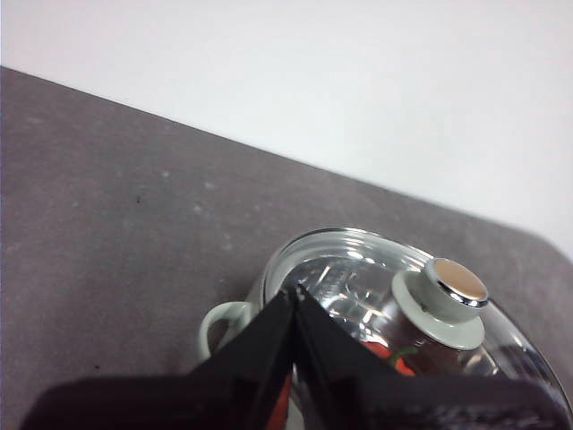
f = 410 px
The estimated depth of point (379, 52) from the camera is 74 centimeters.
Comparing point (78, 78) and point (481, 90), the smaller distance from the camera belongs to point (78, 78).
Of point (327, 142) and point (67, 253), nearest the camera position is point (67, 253).
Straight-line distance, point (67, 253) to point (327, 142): 55 centimeters.
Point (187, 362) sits 36 centimeters from the camera.
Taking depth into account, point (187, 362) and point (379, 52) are 62 centimeters apart.
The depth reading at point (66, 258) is 40 centimeters.
